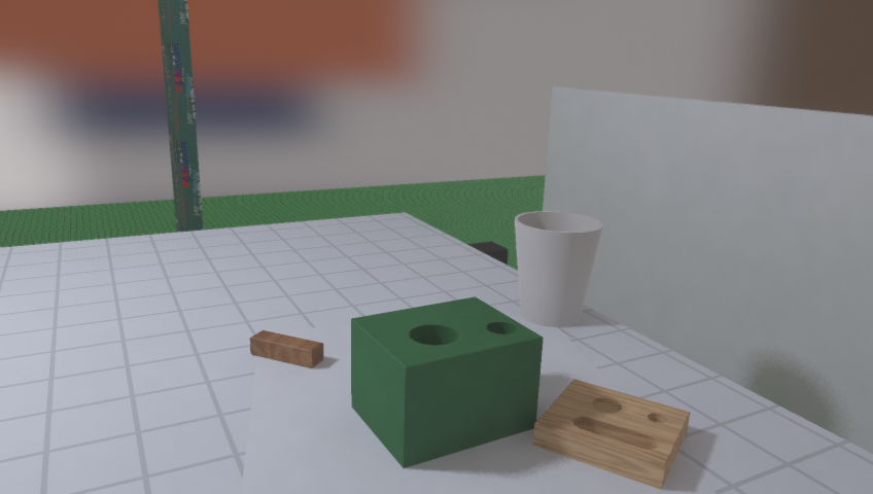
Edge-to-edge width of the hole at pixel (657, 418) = 0.5 inches
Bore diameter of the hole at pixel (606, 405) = 0.8 inches
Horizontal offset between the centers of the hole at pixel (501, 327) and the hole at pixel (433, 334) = 1.8 inches
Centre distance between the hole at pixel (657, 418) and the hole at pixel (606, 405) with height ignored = 1.3 inches
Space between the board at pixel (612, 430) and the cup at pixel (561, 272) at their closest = 5.1 inches
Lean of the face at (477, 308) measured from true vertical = 90 deg
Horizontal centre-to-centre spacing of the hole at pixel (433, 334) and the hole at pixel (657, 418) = 5.8 inches
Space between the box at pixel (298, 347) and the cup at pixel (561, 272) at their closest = 7.8 inches
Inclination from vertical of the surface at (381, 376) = 0 deg
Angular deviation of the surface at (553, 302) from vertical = 8 deg
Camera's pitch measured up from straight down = 74 deg
